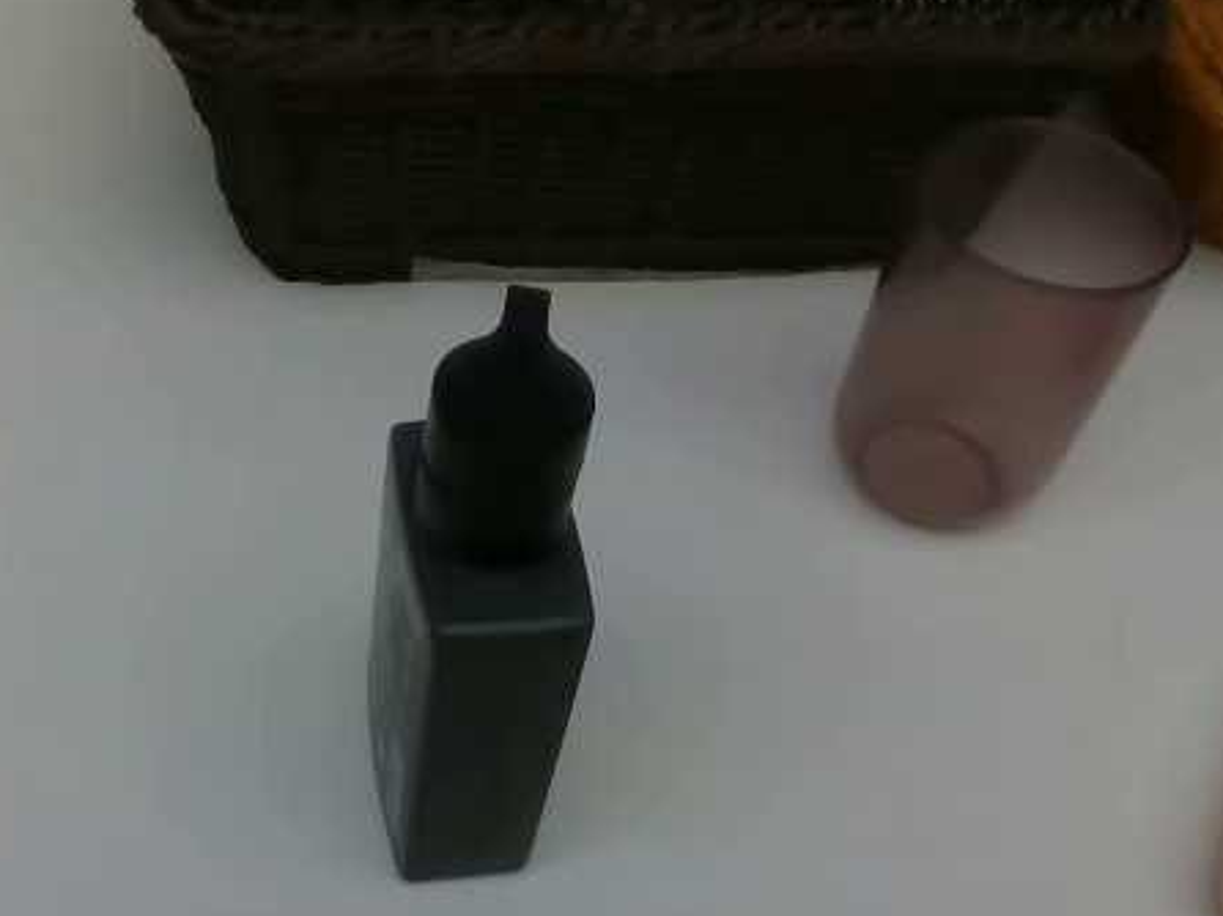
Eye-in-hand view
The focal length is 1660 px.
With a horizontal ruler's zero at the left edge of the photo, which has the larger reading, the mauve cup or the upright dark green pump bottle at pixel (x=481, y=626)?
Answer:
the mauve cup
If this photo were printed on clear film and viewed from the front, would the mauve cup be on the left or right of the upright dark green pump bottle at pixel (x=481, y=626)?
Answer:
right
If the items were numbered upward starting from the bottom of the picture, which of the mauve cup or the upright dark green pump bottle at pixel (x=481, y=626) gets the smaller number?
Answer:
the upright dark green pump bottle
